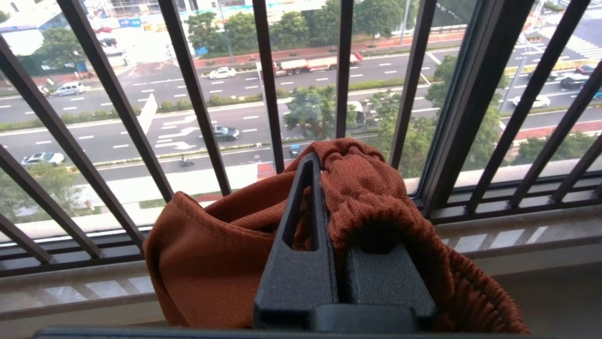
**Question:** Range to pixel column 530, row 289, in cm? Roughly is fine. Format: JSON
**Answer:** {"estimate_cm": 99}

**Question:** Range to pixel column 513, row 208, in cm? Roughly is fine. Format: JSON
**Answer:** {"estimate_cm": 88}

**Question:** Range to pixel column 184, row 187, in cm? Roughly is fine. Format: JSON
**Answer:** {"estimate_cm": 81}

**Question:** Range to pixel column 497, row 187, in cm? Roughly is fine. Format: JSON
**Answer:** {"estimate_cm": 89}

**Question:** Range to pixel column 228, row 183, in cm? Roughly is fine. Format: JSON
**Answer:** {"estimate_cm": 80}

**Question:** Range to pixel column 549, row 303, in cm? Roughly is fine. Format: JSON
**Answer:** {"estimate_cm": 96}

